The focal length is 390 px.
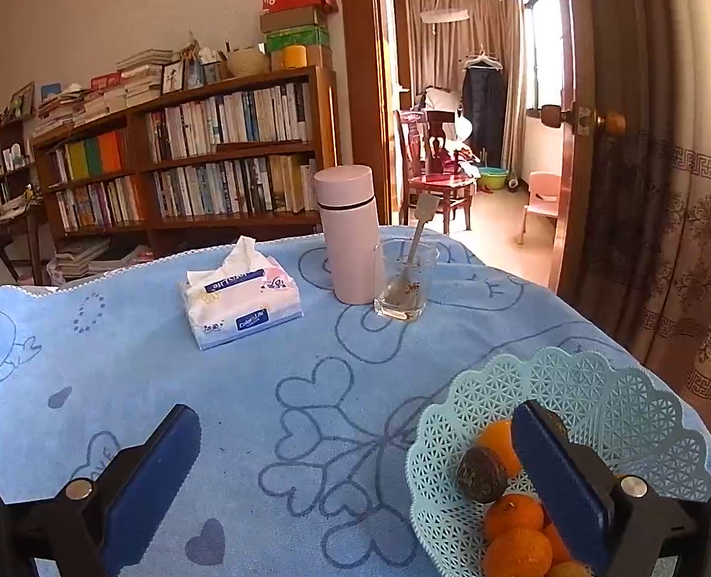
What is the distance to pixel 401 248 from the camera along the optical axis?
1.508ft

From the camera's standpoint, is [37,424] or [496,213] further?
[496,213]

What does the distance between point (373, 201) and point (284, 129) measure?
1010 millimetres

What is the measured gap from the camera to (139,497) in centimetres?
7.0

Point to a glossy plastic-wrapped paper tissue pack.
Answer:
(243,299)

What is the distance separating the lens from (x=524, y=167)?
3995mm

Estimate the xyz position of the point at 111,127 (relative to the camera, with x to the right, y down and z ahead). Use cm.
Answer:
(-111.4, -74.0, 142.0)

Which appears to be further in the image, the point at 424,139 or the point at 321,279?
the point at 424,139

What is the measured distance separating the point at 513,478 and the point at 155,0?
1969mm

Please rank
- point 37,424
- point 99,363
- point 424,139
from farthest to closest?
point 424,139, point 99,363, point 37,424

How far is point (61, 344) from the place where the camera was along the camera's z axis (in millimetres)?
402

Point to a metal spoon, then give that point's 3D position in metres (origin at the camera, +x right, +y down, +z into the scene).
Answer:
[414,245], at (0.069, -0.051, 0.457)

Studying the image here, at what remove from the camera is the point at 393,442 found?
290mm

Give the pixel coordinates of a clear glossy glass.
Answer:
[401, 283]

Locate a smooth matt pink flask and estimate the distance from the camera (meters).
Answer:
[345, 232], 0.427 meters

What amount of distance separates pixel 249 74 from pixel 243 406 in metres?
1.225

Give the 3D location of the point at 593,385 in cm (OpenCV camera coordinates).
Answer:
(19.2, 7.8, 26.5)

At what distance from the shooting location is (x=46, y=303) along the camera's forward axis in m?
0.454

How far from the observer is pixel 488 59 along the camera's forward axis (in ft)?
12.762

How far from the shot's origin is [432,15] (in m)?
3.823

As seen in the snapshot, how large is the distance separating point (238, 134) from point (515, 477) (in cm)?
140.0
